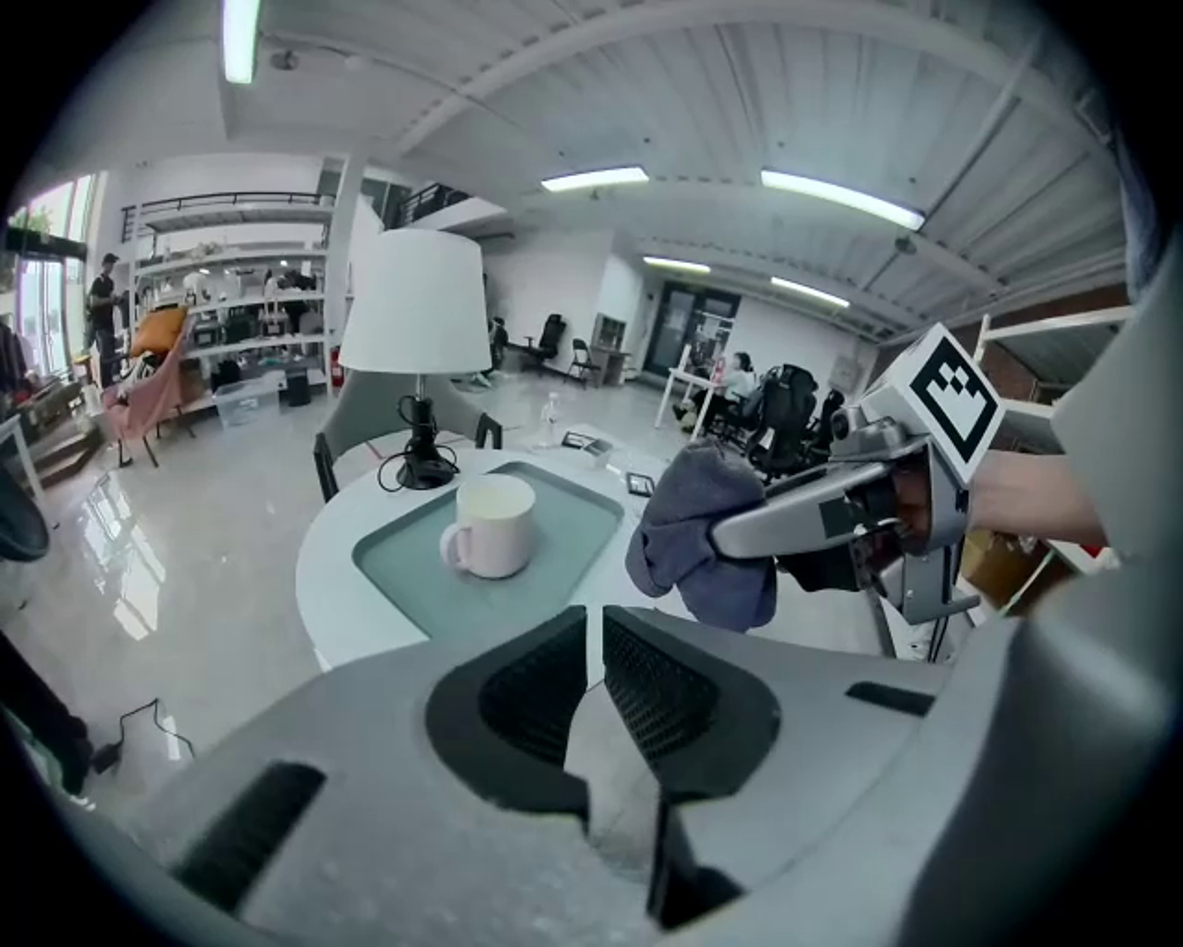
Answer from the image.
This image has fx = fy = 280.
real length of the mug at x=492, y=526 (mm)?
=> Looks like 118 millimetres.
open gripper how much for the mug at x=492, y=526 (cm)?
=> About 8.2 centimetres across.
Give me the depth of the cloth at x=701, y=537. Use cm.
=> Roughly 15.2 centimetres.
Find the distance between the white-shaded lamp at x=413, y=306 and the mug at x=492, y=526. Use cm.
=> That's roughly 25.8 centimetres.
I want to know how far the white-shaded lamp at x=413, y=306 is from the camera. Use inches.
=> Estimated at 10.0 inches.
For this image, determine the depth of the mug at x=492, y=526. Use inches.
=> The mug at x=492, y=526 sits about 10.2 inches away.
